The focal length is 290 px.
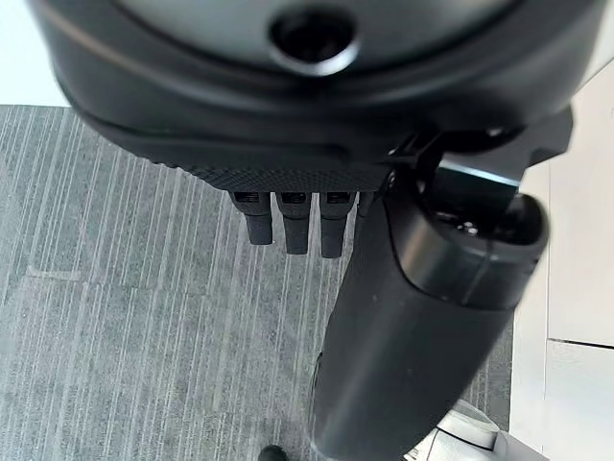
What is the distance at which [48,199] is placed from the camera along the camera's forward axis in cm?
68.2

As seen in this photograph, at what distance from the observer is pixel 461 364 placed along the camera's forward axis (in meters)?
0.07

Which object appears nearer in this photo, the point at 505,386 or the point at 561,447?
the point at 561,447

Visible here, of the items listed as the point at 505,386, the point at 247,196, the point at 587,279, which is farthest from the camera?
the point at 505,386

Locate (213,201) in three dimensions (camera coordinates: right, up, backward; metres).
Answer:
(-0.246, 0.094, -0.666)

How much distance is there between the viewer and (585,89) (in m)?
0.48

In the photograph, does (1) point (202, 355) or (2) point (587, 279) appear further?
(1) point (202, 355)

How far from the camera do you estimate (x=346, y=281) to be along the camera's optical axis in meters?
0.09

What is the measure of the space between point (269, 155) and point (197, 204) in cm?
66.6

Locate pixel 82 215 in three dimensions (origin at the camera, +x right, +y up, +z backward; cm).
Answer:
(-55.4, 6.2, -67.5)

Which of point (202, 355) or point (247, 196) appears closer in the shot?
point (247, 196)

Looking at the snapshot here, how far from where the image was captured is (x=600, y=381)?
1.289 feet

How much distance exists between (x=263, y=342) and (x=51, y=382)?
1.576 ft

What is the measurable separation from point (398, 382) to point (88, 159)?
0.87 meters

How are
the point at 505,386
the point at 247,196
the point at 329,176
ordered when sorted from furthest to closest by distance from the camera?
the point at 505,386 → the point at 247,196 → the point at 329,176

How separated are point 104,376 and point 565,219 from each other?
95.4cm

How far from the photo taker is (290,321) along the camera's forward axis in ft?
2.07

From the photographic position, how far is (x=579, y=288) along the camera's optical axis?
44.7 centimetres

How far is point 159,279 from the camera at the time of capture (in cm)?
65.2

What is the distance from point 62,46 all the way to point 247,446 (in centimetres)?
72.9

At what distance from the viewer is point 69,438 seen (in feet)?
2.04

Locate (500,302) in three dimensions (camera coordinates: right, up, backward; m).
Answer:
(0.037, -0.012, -0.060)

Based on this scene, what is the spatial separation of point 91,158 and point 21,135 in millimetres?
202
